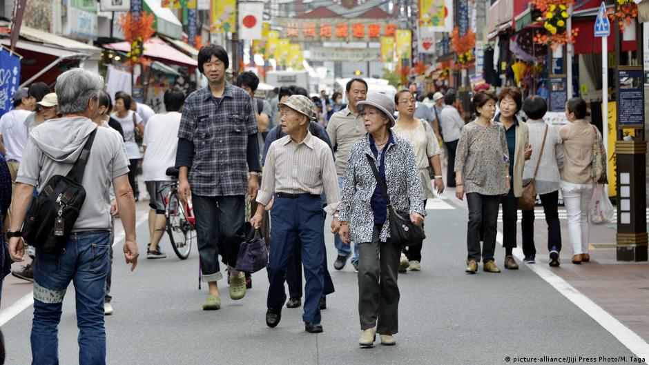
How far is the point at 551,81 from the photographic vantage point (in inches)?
718

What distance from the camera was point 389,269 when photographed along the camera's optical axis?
23.2 feet

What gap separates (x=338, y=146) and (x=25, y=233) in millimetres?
5383

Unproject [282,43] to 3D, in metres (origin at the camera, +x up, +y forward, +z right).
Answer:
(10.22, 77.75, -3.08)

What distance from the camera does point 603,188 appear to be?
36.1ft

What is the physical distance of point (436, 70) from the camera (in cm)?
4522

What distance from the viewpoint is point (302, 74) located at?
174 ft

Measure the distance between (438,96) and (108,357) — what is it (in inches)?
678

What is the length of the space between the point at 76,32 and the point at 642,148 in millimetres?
18210

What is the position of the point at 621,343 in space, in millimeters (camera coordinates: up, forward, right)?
(-1075, 7023, 1973)

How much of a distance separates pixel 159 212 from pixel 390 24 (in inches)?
2738

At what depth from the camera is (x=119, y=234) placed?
14055mm

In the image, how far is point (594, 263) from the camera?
10906 millimetres

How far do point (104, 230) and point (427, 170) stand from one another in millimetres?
5529

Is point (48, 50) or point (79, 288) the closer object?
point (79, 288)

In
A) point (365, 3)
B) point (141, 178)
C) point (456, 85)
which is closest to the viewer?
point (141, 178)

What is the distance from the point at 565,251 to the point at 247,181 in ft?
16.3

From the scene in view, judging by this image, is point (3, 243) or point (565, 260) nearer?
point (3, 243)

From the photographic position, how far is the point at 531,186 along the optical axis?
1080cm

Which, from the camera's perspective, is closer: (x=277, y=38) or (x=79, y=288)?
(x=79, y=288)

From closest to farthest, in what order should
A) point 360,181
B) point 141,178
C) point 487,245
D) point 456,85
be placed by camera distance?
point 360,181
point 487,245
point 141,178
point 456,85

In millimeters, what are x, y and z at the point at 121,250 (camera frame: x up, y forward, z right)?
(-815, 12586, -2417)

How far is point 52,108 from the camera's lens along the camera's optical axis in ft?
29.6
